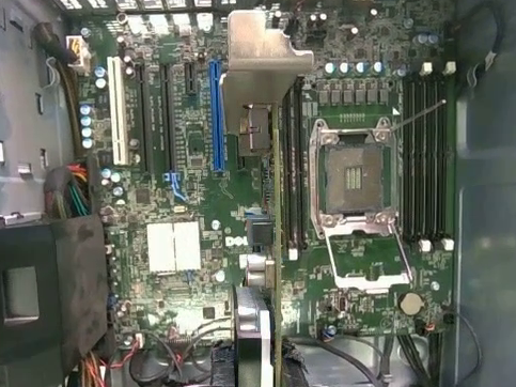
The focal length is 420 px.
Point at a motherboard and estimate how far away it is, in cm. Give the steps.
Position in the image: (362, 125)
Opposite edges: (89, 167), (453, 156)
Size in the image = √((453 - 89)² + (167 - 156)²) = 364 px
Physical size ≈ 31.1 cm
Distance = focal length · physical size / size in the image = 420 · 31.1 / 364 = 35.9 cm
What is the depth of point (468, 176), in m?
0.354
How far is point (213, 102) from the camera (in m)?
0.352
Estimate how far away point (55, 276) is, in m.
0.249
